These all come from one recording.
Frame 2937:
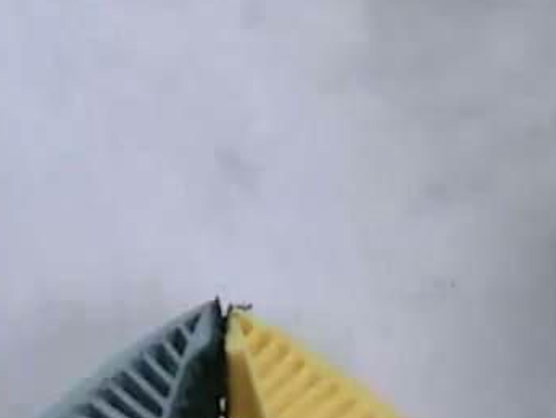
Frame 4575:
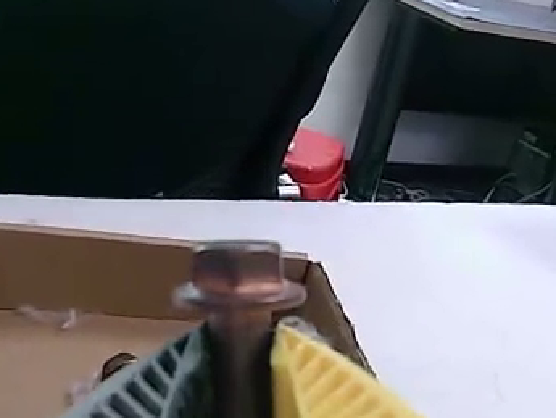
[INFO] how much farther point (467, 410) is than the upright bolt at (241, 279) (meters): 0.203
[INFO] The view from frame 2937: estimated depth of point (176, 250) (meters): 0.212
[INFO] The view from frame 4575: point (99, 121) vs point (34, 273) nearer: point (34, 273)
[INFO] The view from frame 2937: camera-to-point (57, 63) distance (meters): 0.240
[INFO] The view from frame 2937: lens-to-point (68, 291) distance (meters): 0.213
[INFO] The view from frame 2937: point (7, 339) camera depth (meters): 0.211
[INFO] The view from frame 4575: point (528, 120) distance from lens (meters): 2.151
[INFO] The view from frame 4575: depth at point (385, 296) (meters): 0.397
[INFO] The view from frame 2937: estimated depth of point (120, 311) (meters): 0.208
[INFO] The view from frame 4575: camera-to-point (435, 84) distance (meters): 2.050
